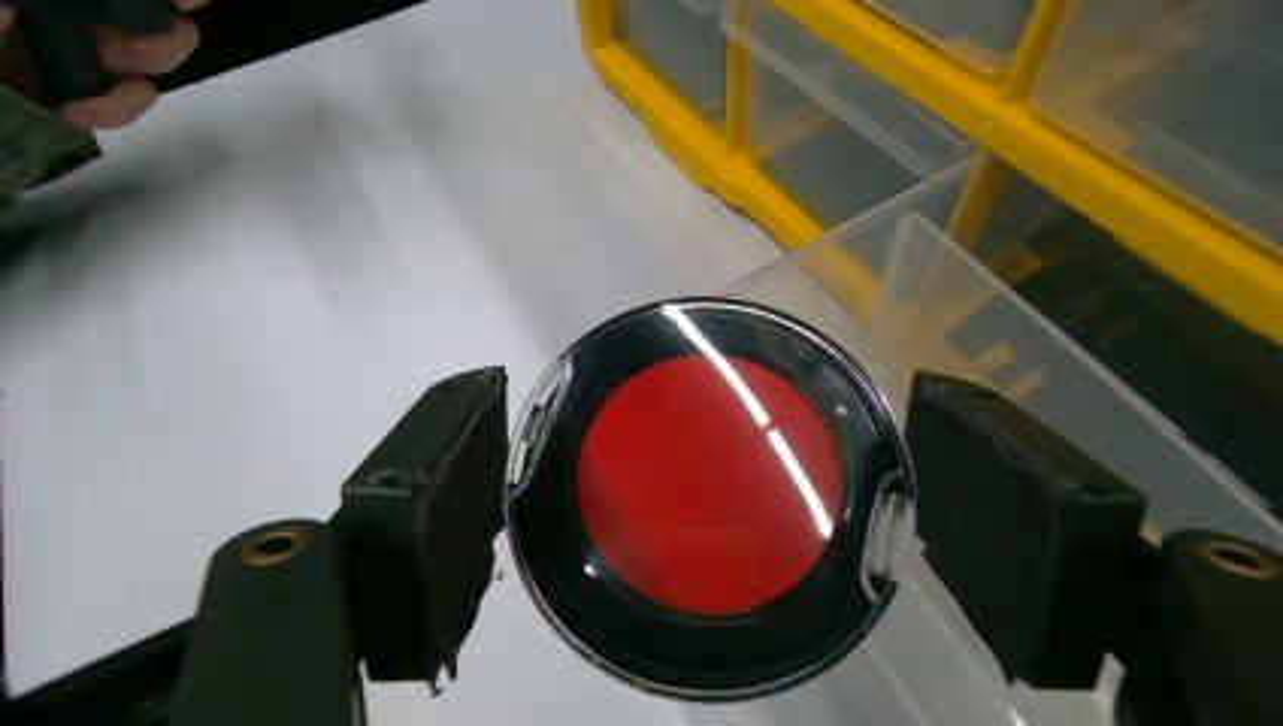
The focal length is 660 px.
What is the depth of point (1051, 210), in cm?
20.4
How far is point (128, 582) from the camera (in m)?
0.25
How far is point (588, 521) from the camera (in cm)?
8.5
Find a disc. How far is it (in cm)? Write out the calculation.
Position in the image: (709, 491)
Endpoints: (506, 500), (909, 500)
Size in pixels = 909 − 506 = 403 px
True size ≈ 5.1 cm
Depth = focal length × true size / size in pixels = 660 × 5.1 / 403 = 8.4 cm
